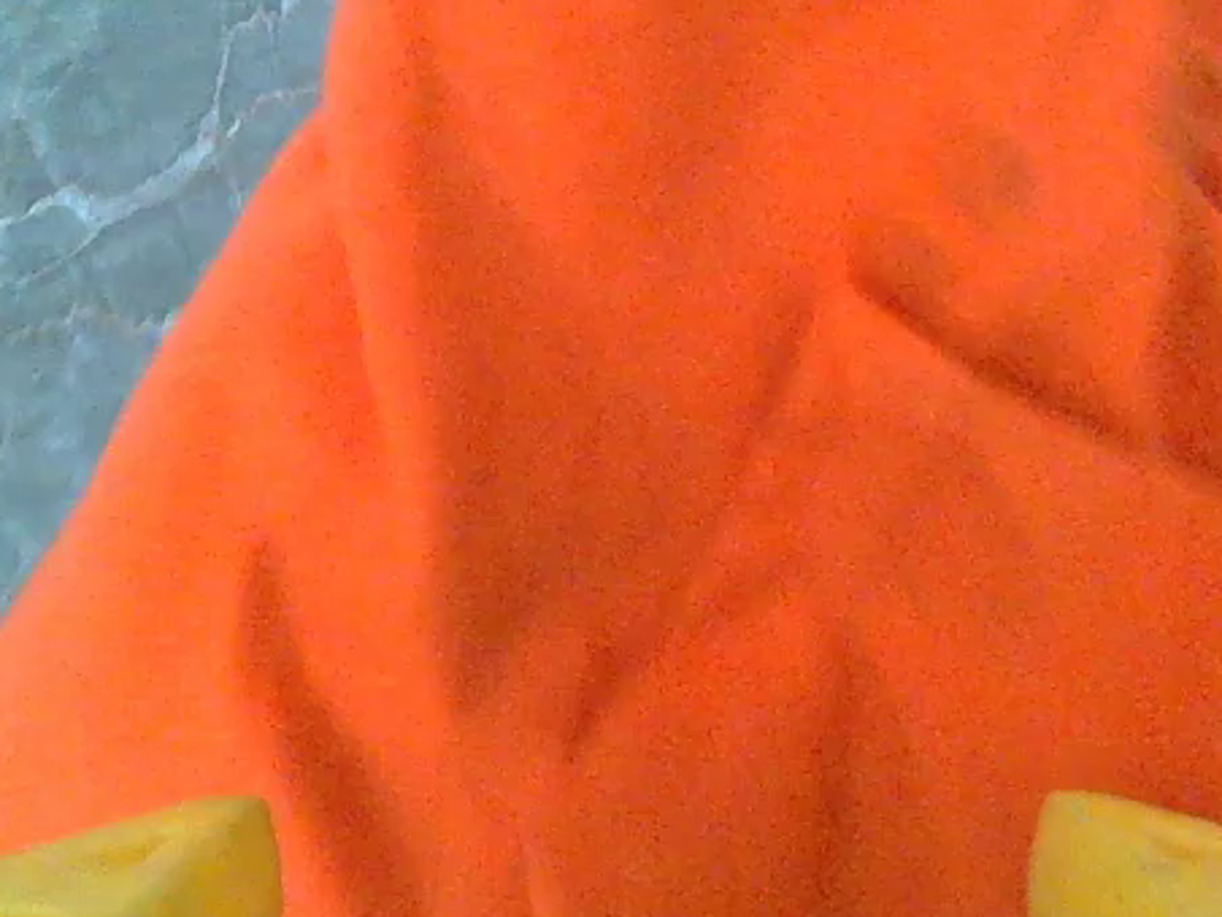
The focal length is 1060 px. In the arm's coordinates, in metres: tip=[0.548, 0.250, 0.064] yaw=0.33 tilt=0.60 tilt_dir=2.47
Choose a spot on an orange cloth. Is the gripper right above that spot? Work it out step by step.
Orange cloth: pixel (839, 358)
Where the gripper would land: (722, 779)
Error right in the image ≈ 0.012 m
Error up in the image ≈ 0.045 m
Image right, in the arm's axes = (cos(yaw), sin(yaw)) = (cos(0.33), sin(0.33)) = (0.946, 0.324)
Image up, in the arm's axes = (-sin(yaw), cos(yaw)) = (-0.324, 0.946)
Move = error right × image right + error up × image up = 0.012 × (0.946, 0.324) + 0.045 × (-0.324, 0.946) = (-0.003, 0.046) m
New position = tip + move = (0.548, 0.250) + (-0.003, 0.046) = (0.545, 0.296) m
Length of the move = √((-0.003)² + 0.046²) = 0.046 m
Lined up (within 0.02 m)? 0.046 ≥ 0.02, so no
